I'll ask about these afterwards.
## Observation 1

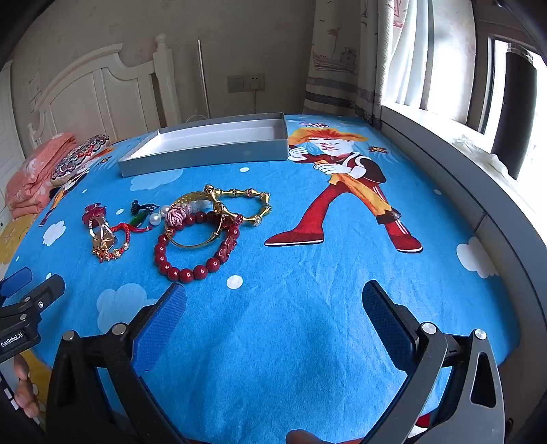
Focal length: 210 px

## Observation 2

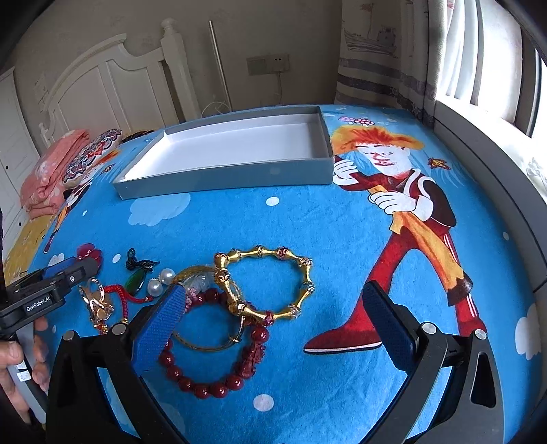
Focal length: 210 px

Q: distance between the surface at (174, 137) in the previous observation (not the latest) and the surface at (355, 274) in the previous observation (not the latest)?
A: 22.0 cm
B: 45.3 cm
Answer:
B
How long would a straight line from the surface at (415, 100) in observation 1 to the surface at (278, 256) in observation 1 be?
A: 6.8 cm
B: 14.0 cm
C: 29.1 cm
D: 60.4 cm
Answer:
D
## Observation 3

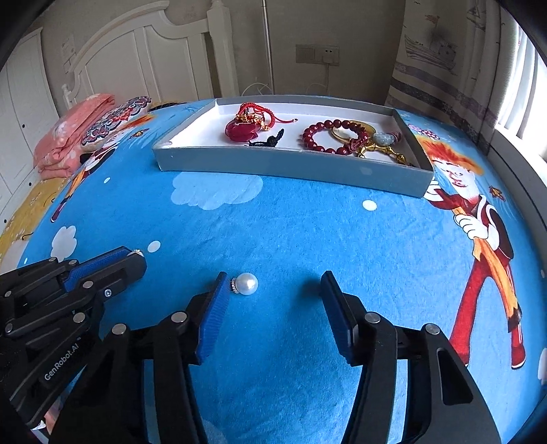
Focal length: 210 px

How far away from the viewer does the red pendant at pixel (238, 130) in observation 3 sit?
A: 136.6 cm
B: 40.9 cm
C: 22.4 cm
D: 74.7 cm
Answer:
C
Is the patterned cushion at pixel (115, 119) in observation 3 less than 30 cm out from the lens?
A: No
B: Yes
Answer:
A
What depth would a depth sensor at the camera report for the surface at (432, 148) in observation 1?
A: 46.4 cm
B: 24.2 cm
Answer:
B
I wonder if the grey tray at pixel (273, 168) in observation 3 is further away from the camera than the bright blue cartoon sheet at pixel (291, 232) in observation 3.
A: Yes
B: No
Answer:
A
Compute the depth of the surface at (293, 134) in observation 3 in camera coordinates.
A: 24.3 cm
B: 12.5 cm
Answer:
A
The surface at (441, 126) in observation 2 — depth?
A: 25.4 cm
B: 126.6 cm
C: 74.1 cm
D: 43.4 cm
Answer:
A
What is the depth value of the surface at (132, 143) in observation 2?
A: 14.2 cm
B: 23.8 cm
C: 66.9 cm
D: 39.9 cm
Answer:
D
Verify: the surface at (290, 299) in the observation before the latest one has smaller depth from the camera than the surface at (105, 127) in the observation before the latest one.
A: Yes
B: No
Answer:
A
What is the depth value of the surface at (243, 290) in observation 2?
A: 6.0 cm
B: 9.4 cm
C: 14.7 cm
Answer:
C
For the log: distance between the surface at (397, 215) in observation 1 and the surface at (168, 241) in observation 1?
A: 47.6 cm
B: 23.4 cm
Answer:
B
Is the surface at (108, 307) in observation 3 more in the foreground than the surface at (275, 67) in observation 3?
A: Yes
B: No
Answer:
A
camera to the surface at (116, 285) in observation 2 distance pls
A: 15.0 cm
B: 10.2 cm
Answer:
A
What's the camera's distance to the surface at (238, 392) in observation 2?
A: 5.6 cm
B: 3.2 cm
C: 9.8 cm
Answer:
C
